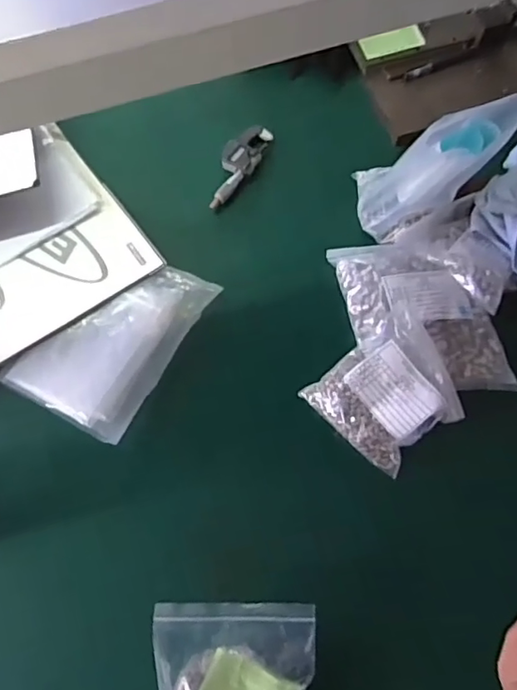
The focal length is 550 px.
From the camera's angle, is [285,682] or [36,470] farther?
[36,470]

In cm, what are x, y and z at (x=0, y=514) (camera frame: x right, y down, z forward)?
(-34.4, 22.6, 70.7)

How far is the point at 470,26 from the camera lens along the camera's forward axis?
892 millimetres

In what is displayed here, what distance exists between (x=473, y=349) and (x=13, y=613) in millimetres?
669

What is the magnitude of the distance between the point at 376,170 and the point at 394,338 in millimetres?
291

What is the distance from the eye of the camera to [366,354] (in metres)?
0.651

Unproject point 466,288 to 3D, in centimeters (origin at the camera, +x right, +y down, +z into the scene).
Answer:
(25.3, -6.9, 68.9)

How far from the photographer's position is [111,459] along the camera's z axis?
0.789 metres

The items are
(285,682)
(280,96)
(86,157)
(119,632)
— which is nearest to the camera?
(285,682)

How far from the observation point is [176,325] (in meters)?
0.714

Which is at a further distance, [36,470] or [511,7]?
[511,7]

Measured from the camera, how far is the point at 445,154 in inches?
24.53

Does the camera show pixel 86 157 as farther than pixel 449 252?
Yes

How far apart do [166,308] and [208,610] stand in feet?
1.176

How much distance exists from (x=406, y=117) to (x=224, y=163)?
30.1 centimetres

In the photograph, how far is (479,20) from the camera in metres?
0.886

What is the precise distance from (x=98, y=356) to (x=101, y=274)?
11.8cm

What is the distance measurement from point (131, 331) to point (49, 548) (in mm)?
325

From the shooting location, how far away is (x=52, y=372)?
665mm

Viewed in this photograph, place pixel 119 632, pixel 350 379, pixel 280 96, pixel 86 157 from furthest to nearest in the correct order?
1. pixel 280 96
2. pixel 86 157
3. pixel 119 632
4. pixel 350 379

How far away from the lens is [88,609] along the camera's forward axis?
2.403 feet

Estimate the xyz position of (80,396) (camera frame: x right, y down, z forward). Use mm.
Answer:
(-216, 62, 649)

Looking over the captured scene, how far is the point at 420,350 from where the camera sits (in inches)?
24.95
